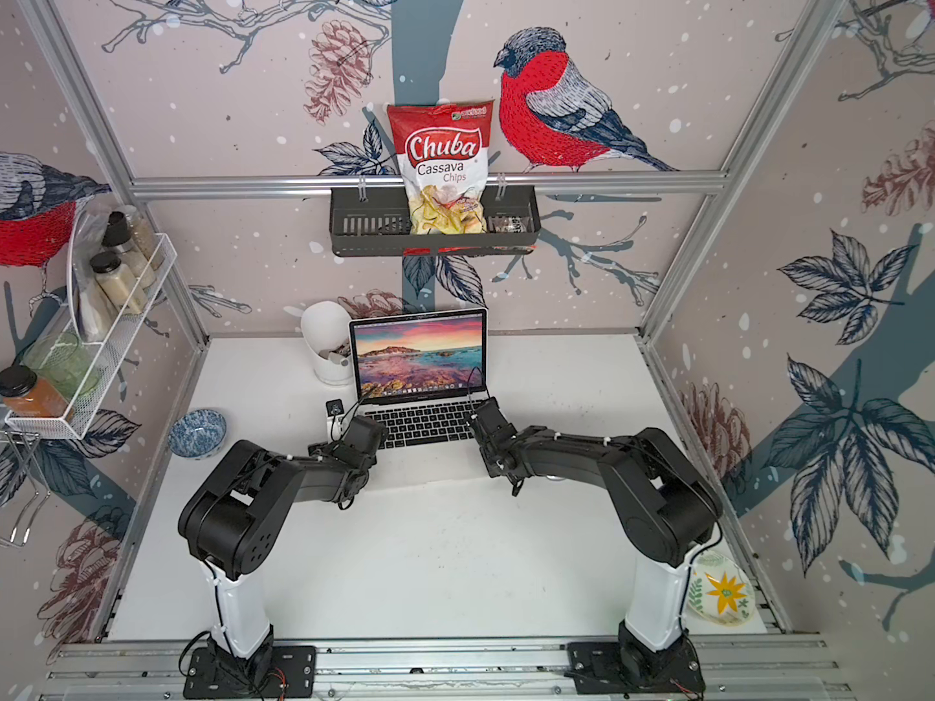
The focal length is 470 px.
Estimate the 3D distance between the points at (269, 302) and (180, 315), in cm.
22.3
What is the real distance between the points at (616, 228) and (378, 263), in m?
0.558
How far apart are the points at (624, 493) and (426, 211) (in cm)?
60.6
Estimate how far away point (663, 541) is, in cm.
49.9
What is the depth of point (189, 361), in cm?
124.6
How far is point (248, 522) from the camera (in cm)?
50.4
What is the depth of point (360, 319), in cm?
100.7
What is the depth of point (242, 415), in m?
1.074
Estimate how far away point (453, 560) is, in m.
0.868
